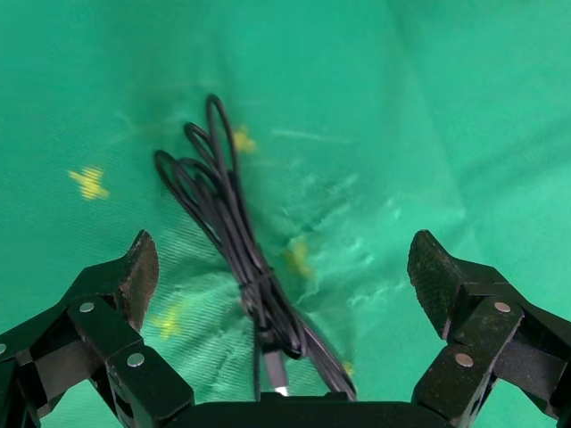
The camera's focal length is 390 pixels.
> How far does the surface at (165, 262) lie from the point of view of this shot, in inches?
Close to 7.3 inches.
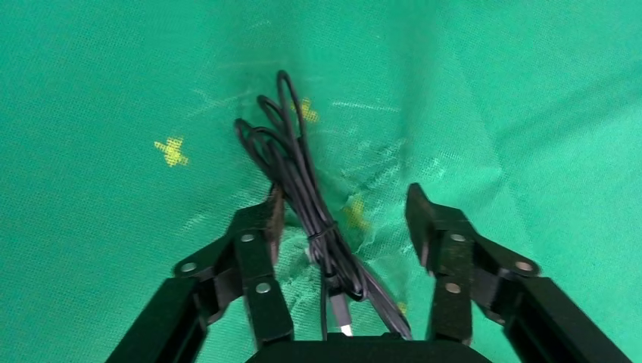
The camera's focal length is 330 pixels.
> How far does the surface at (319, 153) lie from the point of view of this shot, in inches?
Close to 7.5 inches.
